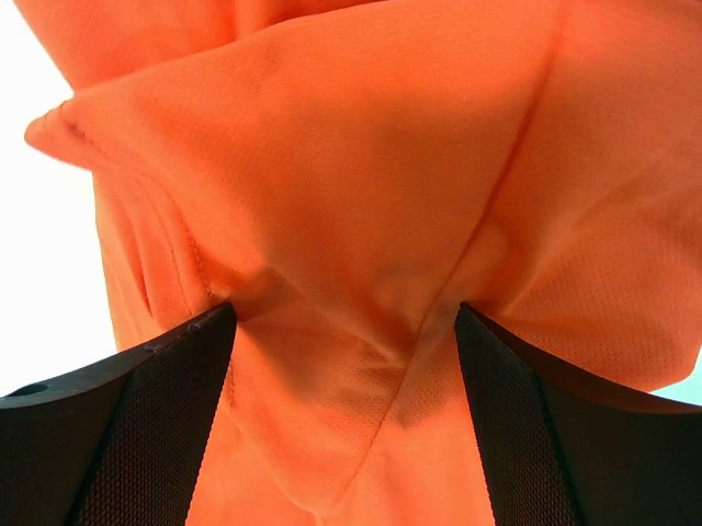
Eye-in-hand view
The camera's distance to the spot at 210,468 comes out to 18 cm.
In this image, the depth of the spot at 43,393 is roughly 7 cm.
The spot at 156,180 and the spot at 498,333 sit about 11 cm from each other.
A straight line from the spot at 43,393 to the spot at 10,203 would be 17 cm long.
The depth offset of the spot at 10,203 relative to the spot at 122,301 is 3 cm.
